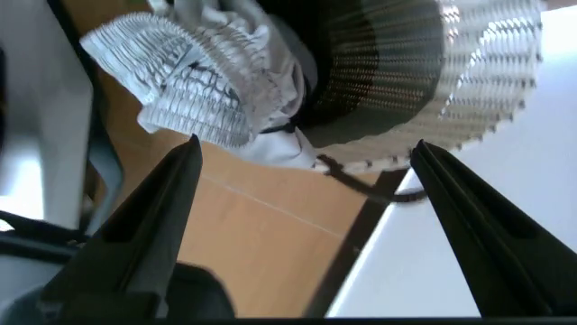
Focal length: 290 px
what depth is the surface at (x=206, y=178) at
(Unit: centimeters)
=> Looks like 71.7 centimeters.
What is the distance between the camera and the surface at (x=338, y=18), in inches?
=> I'd say 25.5 inches.
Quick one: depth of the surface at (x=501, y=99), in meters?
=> The camera is 0.459 meters from the surface at (x=501, y=99).
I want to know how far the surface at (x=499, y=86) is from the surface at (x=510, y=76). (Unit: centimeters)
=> Approximately 1.9 centimeters.
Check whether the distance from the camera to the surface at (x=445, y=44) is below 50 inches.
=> Yes.
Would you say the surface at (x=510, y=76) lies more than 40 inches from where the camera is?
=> No.
